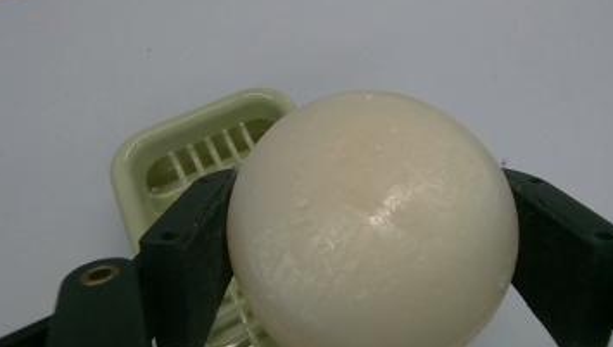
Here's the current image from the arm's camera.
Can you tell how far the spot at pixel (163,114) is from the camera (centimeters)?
Approximately 21.1 centimeters.
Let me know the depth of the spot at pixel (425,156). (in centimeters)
Approximately 7.5 centimeters.
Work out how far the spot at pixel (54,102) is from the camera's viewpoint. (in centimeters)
Approximately 21.6 centimeters.
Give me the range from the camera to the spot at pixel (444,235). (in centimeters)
Approximately 6.9 centimeters.
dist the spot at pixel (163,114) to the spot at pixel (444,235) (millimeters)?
Approximately 182 millimeters.
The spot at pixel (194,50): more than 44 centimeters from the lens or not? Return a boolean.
False
